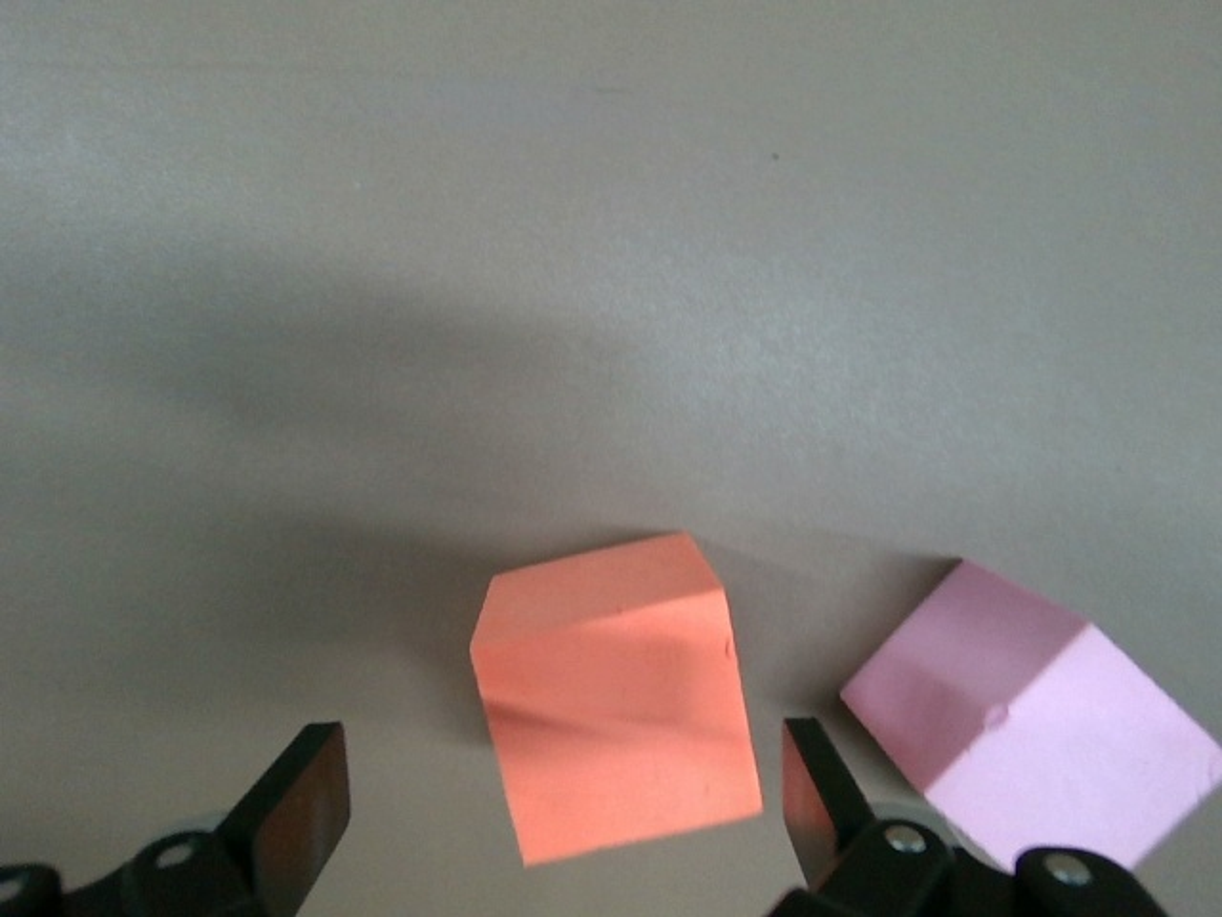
Query: From the camera's angle, does the purple block at (x=1028, y=730) head right if it's pushed at the orange block at (x=604, y=658)?
Result: No.
Query: The orange block at (x=604, y=658) is not as close as the purple block at (x=1028, y=730) to which side edge of the photo, right or left?
Result: Right.
